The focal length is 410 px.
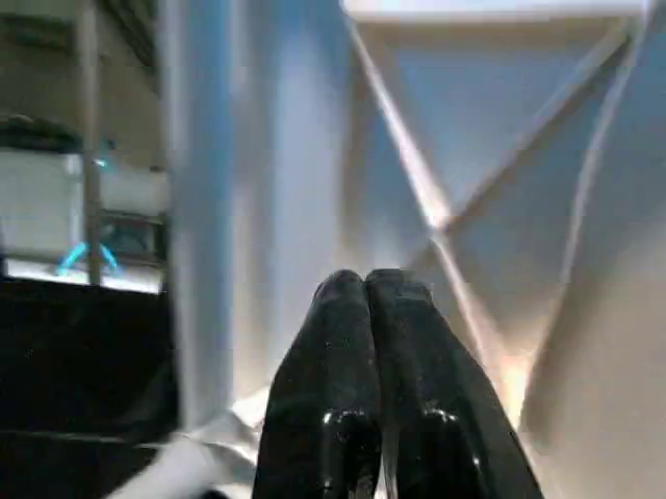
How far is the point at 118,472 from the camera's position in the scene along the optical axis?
1.075 feet

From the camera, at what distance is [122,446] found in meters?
0.35

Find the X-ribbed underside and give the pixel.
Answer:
(500, 157)

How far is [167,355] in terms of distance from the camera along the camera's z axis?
19.41 inches
